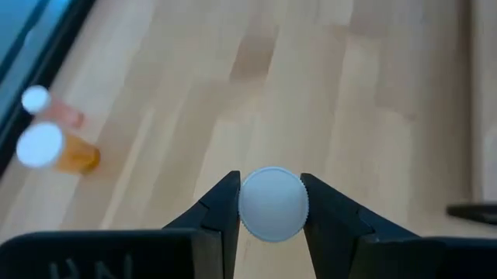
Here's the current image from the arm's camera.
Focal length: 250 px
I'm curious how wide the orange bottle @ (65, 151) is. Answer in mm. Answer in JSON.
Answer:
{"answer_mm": 40}
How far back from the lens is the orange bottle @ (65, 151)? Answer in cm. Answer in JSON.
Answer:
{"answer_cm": 25.4}
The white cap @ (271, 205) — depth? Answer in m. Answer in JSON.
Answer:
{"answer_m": 0.089}
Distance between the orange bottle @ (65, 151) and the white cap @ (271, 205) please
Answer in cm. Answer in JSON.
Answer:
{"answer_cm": 25.7}
